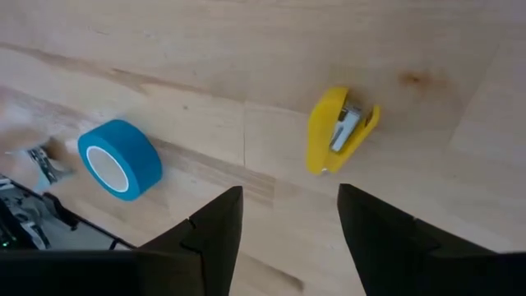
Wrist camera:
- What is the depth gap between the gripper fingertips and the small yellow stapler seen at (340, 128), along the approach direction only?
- approximately 0.014 m
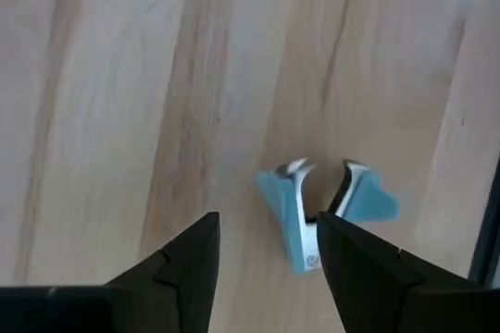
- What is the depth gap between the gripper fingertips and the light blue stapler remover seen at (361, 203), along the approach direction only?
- approximately 0.014 m
